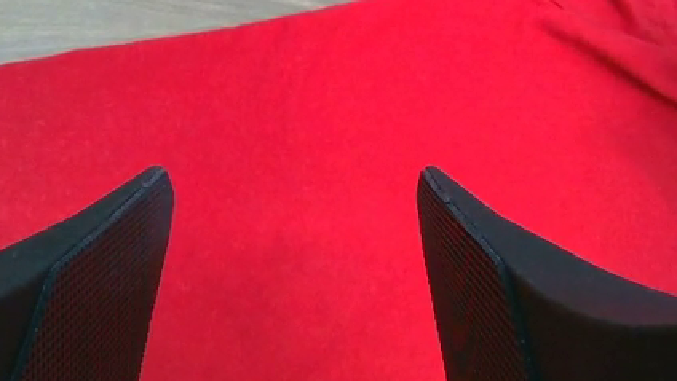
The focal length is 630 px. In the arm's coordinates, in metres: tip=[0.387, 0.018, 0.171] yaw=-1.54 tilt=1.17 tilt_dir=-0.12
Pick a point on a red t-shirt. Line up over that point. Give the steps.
Red t-shirt: at (597, 91)
Spot straight below the gripper: (193, 226)
Offset right in the image ≈ 0.241 m
Offset up in the image ≈ 0.088 m
Image right, in the arm's axes = (cos(yaw), sin(yaw)) = (cos(-1.54), sin(-1.54)) = (0.031, -1.000)
Image up, in the arm's axes = (-sin(yaw), cos(yaw)) = (1.000, 0.031)
Move = offset right × image right + offset up × image up = 0.241 × (0.031, -1.000) + 0.088 × (1.000, 0.031) = (0.095, -0.238) m
New position = tip + move = (0.387, 0.018) + (0.095, -0.238) = (0.482, -0.220) m
Length of the move = √(0.095² + (-0.238)²) = 0.256 m
Lined up to begin with (within 0.02 m)? 0.256 ≥ 0.02, so no
